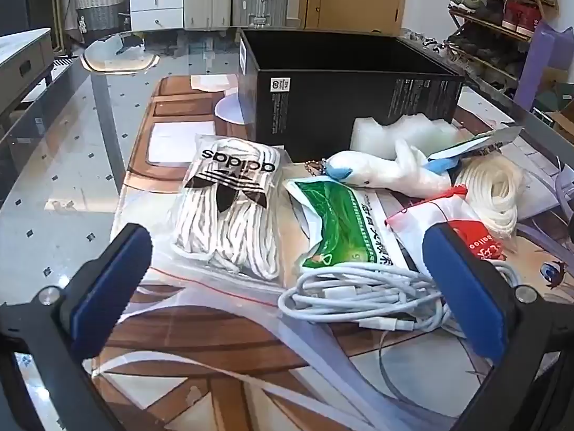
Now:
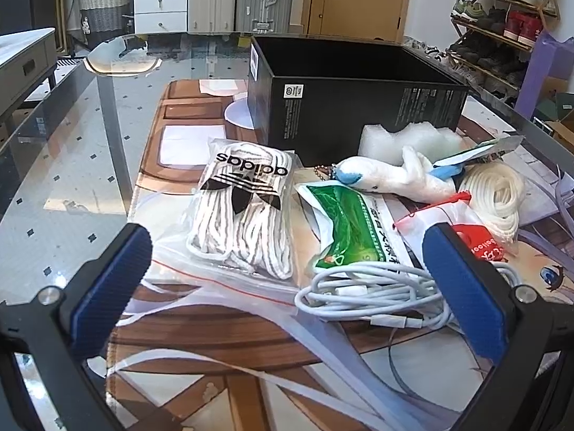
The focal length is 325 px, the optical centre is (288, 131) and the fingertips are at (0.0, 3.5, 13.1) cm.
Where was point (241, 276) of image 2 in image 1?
[225, 277]
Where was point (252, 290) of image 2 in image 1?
[236, 291]
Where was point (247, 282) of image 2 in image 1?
[231, 283]
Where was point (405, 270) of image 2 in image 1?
[393, 271]
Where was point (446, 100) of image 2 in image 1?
[441, 91]
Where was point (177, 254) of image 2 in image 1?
[161, 254]
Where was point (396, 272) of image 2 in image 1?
[384, 274]
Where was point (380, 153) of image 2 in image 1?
[372, 146]
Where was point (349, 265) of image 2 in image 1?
[336, 266]
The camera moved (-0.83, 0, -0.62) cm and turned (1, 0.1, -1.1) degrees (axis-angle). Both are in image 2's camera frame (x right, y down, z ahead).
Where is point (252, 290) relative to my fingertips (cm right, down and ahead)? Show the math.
In image 1: (236, 291)
Lens distortion: too large to triangulate
Depth by eye ≈ 15.1 cm
Right of the camera ≈ -1.9 cm
Down from the camera ≈ 8.1 cm
Offset = (right, down, depth) − fingertips = (-1.9, 8.1, 15.1) − (0.0, 3.5, 13.1) = (-1.9, 4.6, 2.0) cm
Between the fingers? no
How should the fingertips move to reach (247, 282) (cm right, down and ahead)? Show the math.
In image 1: (231, 283)
Lens distortion: large, but it has little effect on this depth
With the camera's turn undone = (231, 283) rotated by (-1, -0.1, 1.1) degrees = (227, 289)
Shift in x = 227 − 247 = -20 px
Pixels from centre = 227 − 288 = -61 px
Depth = (focal length × move right − pixels from centre × move ahead) / shift = (325 × (-0.83) − (-61) × (-0.62)) / (-20) = (-269.75 − 37.82) / (-20) = -307.57 / (-20) = 15.4 cm
Right of the camera ≈ -2.2 cm
Down from the camera ≈ 7.8 cm
Offset = (right, down, depth) − fingertips = (-2.2, 7.8, 15.4) − (0.0, 3.5, 13.1) = (-2.2, 4.3, 2.3) cm
Between the fingers? no
